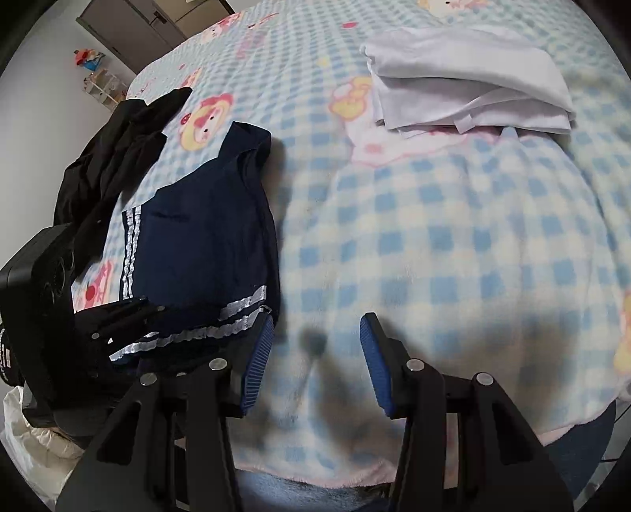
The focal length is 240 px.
- the point at column 352, row 198 camera distance: 0.162 m
- the point at column 340, row 276 camera distance: 0.144 m
- the point at column 448, row 234 camera distance: 0.120 m
- the point at column 161, row 322 camera distance: 0.151 m
- the point at column 329, row 381 camera distance: 0.129 m
- the point at column 411, row 295 camera distance: 0.119 m
